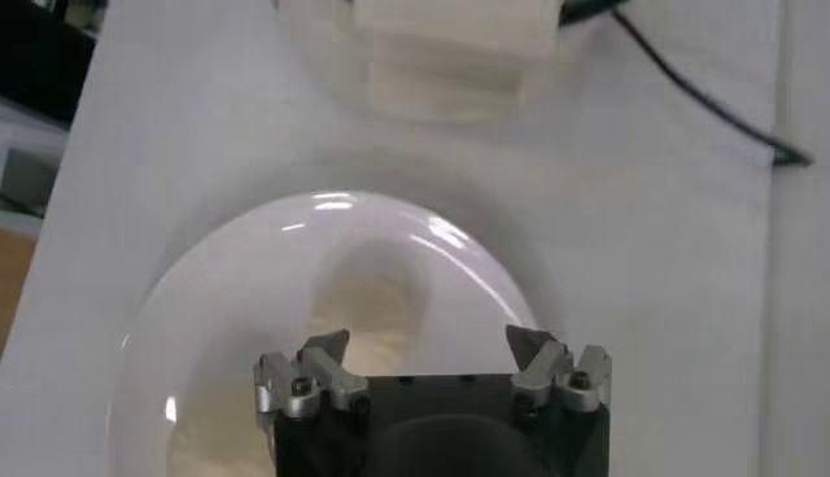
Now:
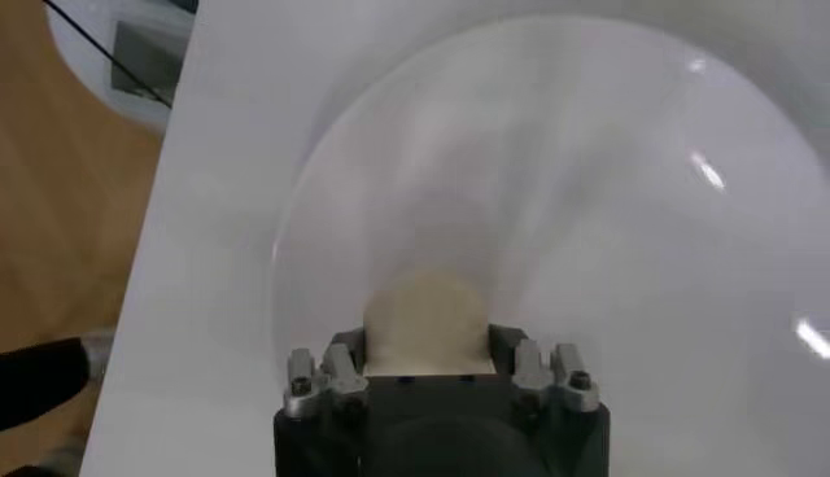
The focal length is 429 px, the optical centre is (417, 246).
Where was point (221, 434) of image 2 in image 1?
out of view
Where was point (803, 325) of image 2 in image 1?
hidden
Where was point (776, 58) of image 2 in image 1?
[491, 202]
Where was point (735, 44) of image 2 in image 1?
[463, 194]
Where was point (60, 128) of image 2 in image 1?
out of view
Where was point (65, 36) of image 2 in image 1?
out of view
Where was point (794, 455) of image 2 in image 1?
out of view
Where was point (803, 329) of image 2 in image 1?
hidden
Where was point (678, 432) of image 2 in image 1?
out of view
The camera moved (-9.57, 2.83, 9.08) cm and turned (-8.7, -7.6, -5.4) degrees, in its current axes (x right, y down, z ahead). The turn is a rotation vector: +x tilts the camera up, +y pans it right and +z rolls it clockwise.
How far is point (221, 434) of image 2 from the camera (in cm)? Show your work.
Same point in image 1: out of view, so can't triangulate
Estimated depth ≈ 26.3 cm
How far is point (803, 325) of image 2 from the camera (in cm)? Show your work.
Same point in image 1: hidden, so can't triangulate
Estimated depth ≈ 23.6 cm
